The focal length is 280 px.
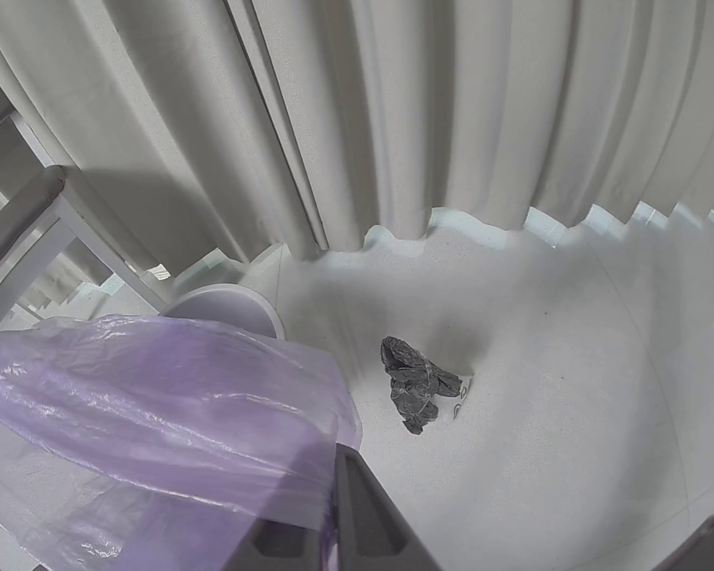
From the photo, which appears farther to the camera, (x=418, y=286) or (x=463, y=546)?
(x=418, y=286)

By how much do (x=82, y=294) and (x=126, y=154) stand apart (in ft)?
2.309

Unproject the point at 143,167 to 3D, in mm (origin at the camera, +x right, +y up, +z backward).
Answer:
(-453, 264, -482)

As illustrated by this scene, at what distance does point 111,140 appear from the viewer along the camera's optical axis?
403mm

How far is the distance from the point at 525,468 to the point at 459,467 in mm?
112

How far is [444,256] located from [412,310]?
16.7 centimetres

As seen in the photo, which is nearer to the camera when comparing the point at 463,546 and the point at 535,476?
the point at 463,546

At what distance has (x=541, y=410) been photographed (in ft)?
1.372

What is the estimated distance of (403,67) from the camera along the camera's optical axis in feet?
1.199

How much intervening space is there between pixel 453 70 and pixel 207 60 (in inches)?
16.25

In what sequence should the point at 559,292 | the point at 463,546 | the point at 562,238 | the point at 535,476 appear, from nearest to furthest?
the point at 463,546 < the point at 535,476 < the point at 559,292 < the point at 562,238

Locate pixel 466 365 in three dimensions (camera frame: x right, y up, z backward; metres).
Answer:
(0.201, -0.142, -0.488)

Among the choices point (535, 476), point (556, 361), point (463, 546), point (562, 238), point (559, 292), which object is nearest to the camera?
point (463, 546)

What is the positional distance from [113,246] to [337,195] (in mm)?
672

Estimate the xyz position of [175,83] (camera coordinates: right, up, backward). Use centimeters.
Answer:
(-29.2, 34.6, -35.5)

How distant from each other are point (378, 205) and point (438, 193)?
0.516 ft

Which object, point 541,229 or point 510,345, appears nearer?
point 510,345

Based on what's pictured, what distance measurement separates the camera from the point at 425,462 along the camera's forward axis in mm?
398

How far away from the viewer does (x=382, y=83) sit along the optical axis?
0.397 metres

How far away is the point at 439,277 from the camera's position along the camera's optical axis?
2.006 ft

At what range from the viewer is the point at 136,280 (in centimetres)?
43.0

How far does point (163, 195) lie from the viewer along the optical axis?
1.802 ft

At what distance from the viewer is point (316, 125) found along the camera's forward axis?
41.5 cm
